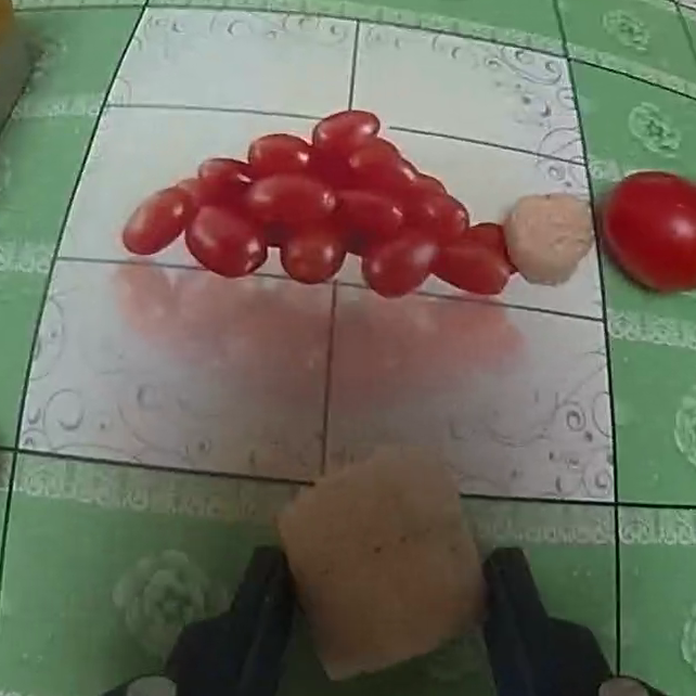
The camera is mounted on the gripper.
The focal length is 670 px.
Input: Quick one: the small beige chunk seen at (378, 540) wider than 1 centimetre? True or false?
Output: true
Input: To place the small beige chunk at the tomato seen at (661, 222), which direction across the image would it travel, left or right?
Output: right
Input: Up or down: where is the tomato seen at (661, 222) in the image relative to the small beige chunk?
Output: up
